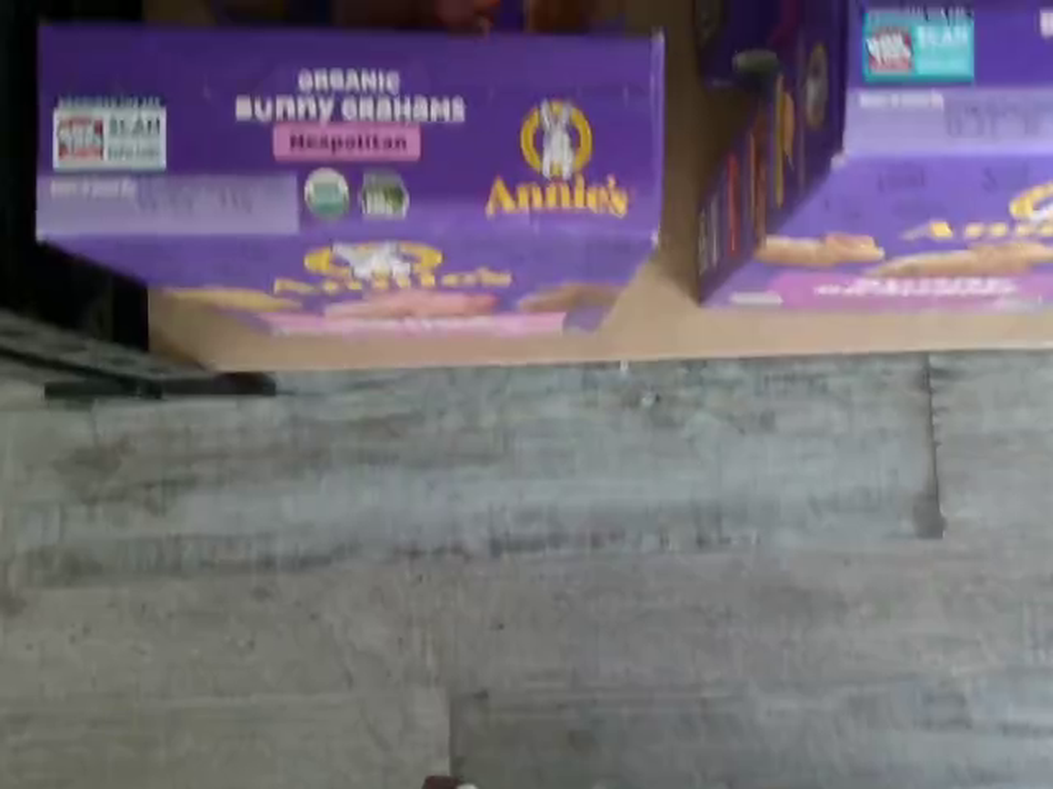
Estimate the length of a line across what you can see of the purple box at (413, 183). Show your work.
Real size ≈ 13.5 cm
Opposite edges: (38, 177), (660, 188)
Size in pixels = √((660 − 38)² + (188 − 177)²) = 622 px
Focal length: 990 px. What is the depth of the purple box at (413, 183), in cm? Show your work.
Distance = focal length × real size ÷ size in pixels = 990 × 13.5 ÷ 622 = 21.5 cm
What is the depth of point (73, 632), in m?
0.48
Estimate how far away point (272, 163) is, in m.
0.22
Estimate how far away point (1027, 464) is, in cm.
48.2
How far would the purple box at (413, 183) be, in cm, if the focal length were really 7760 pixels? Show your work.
Distance = focal length × real size ÷ size in pixels = 7760 × 13.5 ÷ 622 = 168.4 cm
